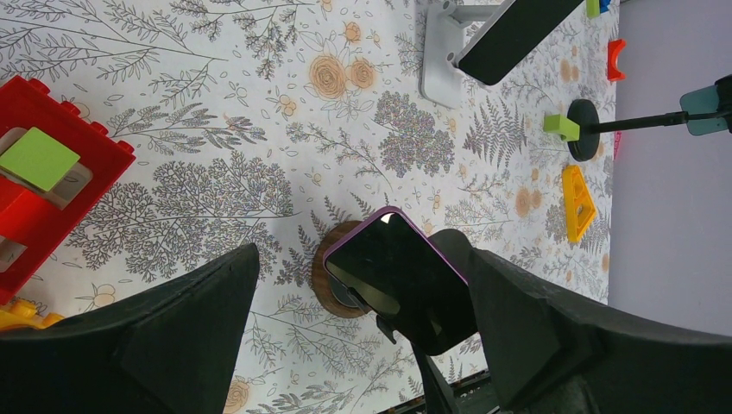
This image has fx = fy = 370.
How far is the phone near (385, 260) displaced sideways from the gripper fingers? Answer: right: 1.5 cm
Align with the green block near (36, 159): left or right? Answer: left
Ignoring left-right and up-down, how far ahead of the fingers along the approach axis is the phone near (385, 260)? Answer: 6.4 cm
How far ahead of the fingertips is the green block near (36, 159), measured along the gripper's pointing direction? Answer: 6.3 cm
